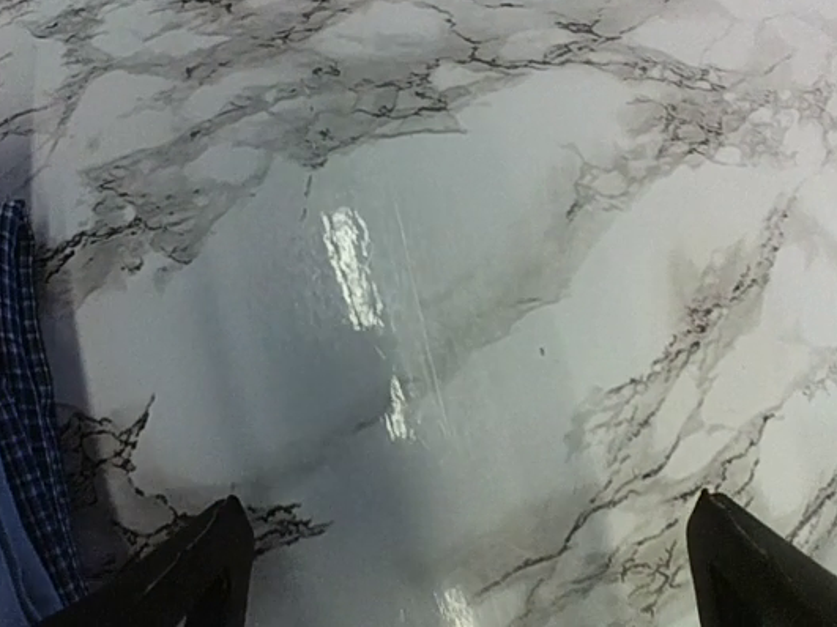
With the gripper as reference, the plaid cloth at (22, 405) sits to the left.
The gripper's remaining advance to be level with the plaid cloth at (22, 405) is 9 mm.
